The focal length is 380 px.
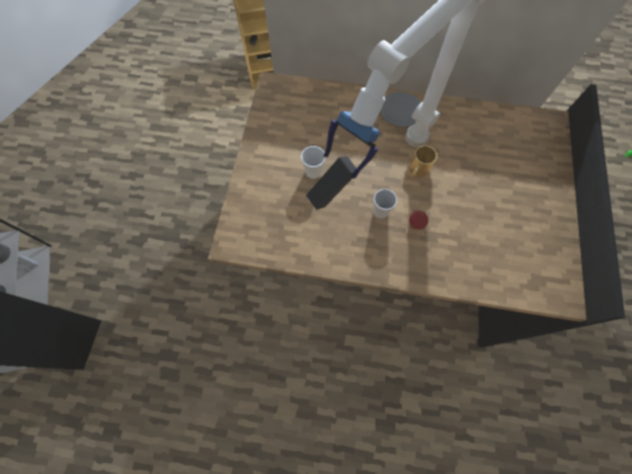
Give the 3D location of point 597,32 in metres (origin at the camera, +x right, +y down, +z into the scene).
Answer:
(0.991, -0.720, 1.331)

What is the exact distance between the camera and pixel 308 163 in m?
1.33

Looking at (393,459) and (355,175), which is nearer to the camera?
(355,175)

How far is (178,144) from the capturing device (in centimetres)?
235.5

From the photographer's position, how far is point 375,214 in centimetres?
126.2

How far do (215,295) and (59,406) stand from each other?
88.3 cm

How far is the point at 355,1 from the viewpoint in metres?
1.38

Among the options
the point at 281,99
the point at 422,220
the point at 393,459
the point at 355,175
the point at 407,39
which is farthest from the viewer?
the point at 393,459

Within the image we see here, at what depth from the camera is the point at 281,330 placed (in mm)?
1949

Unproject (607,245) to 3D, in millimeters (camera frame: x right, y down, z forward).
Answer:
(854, 25, 1108)

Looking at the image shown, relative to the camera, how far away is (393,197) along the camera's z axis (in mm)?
1214

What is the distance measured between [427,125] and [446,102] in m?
0.28

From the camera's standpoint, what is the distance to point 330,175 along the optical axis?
98.1 cm

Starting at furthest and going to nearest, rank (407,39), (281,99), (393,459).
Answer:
(393,459) → (281,99) → (407,39)

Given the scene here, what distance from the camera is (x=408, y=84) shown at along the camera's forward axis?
1.70 m

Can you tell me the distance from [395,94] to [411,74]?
284 millimetres

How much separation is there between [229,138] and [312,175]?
1260mm

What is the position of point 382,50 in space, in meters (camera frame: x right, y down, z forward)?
(0.143, -0.398, 0.811)

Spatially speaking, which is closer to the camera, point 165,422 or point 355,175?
point 355,175

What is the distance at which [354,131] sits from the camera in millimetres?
906

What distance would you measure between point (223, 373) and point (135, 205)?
109.3cm

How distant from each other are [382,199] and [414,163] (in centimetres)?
17.2
